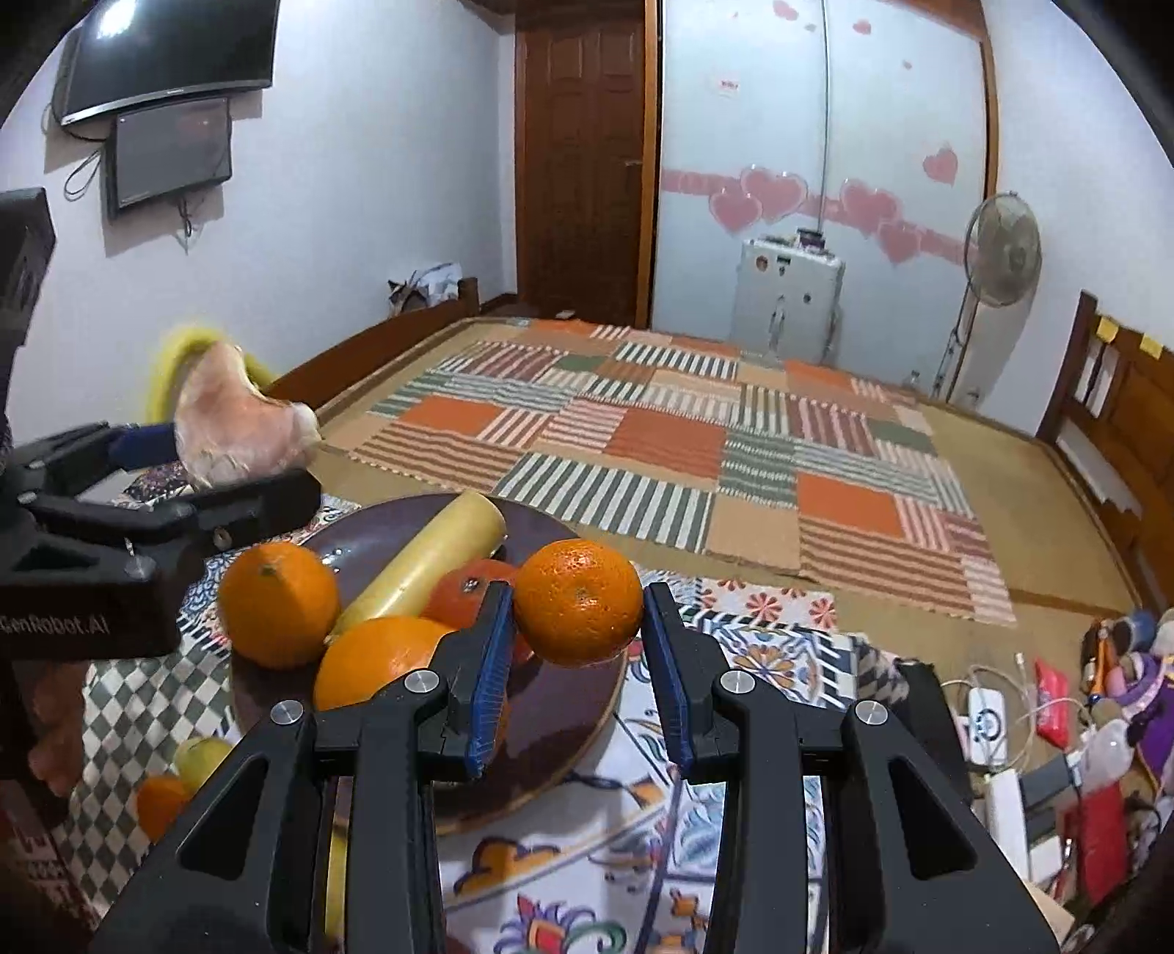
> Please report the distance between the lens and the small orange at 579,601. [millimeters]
roughly 103 mm
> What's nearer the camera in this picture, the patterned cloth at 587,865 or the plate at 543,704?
the patterned cloth
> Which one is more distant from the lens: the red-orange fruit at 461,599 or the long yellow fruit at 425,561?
the long yellow fruit
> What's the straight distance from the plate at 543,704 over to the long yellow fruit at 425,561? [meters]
roughly 0.082 m
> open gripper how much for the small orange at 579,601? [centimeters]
roughly 3.2 cm
